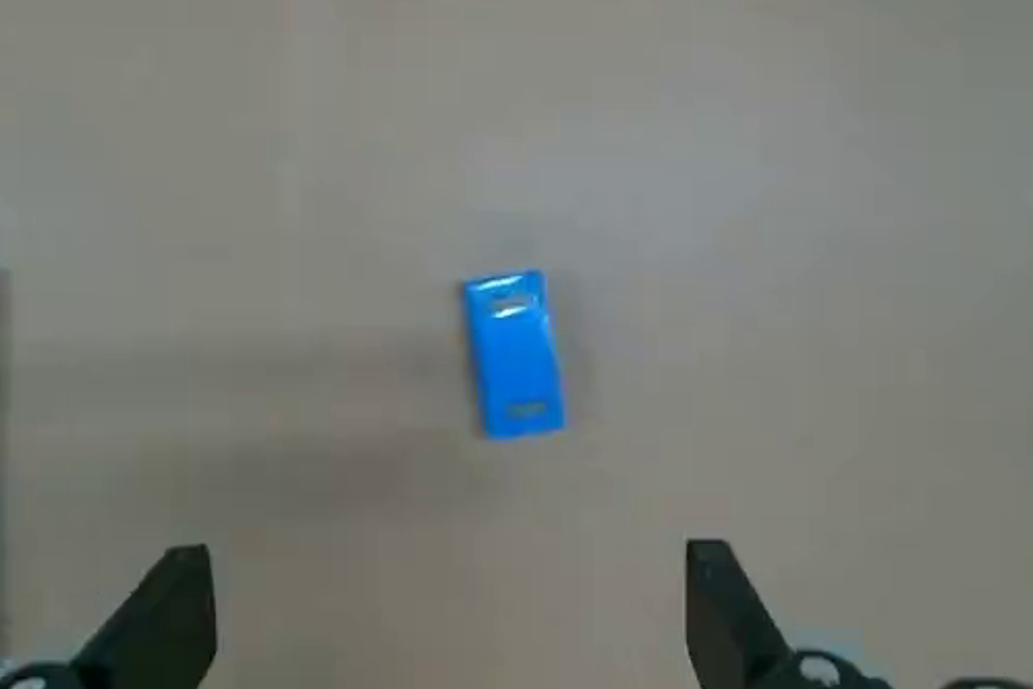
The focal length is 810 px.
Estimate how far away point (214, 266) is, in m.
0.568
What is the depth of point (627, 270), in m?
0.573
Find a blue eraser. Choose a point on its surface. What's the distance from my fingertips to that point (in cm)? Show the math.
Where the fingertips would meet: pixel (456, 546), depth ≈ 15.6 cm
Blue eraser: pixel (509, 314), depth ≈ 54.0 cm
Forward = object depth - fingertip depth = 54.0 - 15.6 = 38.4 cm
Right of the fingertips ≈ 1.4 cm
Down from the fingertips ≈ -2.2 cm
Straight-line distance = sqrt(forward^2 + right^2 + down^2) = sqrt(38.4^2 + 1.4^2 + (-2.2)^2) = 38.5 cm
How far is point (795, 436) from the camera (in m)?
0.575
